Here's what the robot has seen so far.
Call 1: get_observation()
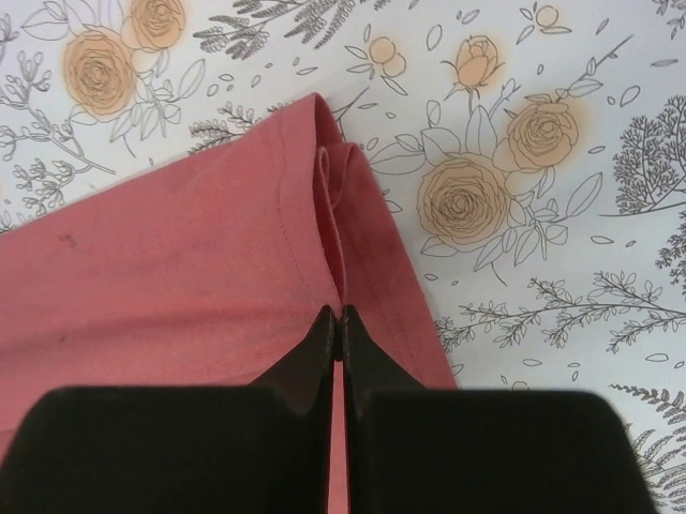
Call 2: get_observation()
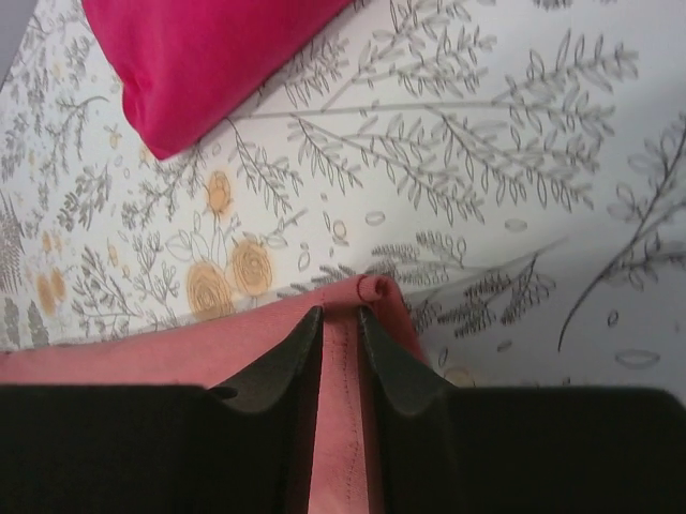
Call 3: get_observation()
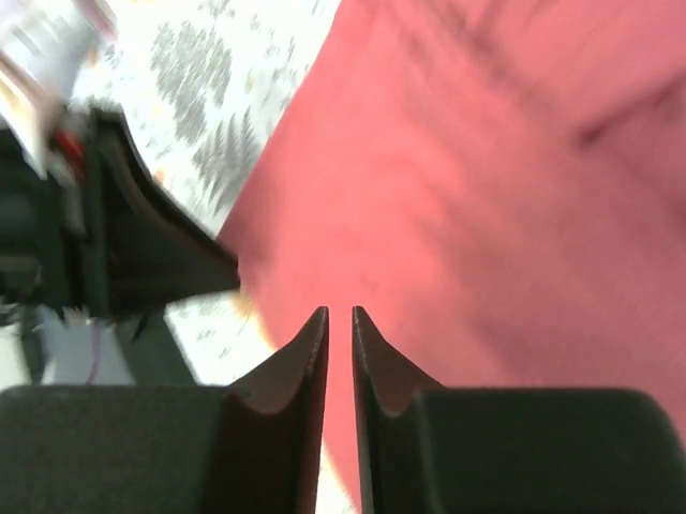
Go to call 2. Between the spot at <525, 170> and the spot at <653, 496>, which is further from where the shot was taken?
the spot at <525, 170>
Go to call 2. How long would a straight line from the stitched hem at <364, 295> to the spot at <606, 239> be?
~7.2 cm
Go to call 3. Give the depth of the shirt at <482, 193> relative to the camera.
~19.7 cm
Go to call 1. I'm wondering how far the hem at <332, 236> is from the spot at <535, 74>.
~10.3 cm
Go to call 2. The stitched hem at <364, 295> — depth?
~14.4 cm
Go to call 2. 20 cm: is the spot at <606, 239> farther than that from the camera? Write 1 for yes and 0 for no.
0
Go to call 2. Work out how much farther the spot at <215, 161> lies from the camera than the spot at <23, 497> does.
~16.7 cm
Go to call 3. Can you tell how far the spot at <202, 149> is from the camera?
~36.5 cm
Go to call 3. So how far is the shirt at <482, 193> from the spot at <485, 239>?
~2.2 cm
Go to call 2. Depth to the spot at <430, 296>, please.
~13.8 cm
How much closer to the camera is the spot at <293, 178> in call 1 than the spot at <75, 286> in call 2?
16.4 cm
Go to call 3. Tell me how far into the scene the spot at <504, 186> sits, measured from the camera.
~18.8 cm
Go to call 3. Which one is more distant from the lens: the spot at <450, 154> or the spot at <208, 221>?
the spot at <208, 221>
